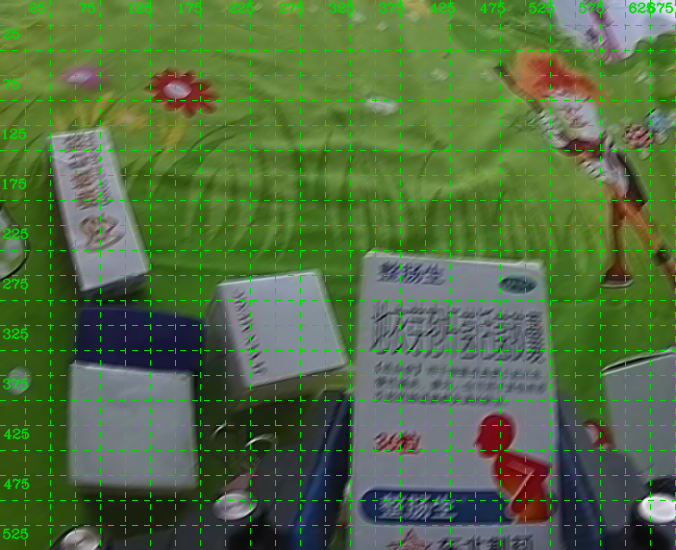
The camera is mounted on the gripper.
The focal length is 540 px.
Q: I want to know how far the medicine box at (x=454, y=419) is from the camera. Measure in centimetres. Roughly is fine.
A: 10 cm.
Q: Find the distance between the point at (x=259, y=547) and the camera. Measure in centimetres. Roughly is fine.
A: 8 cm.
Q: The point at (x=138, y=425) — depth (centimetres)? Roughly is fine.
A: 17 cm.
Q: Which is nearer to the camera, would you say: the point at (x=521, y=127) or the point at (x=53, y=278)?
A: The point at (x=53, y=278).
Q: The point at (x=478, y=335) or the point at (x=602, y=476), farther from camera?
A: The point at (x=478, y=335).
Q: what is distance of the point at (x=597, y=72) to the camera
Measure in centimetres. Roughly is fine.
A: 49 cm.
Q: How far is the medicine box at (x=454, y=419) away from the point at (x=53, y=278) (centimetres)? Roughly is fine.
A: 18 cm.
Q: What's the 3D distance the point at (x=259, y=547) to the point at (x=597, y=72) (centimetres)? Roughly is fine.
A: 56 cm.
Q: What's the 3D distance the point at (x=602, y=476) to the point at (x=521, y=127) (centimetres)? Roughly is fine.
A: 35 cm.
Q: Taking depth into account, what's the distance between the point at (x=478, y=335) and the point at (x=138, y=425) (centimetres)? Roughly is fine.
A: 12 cm.
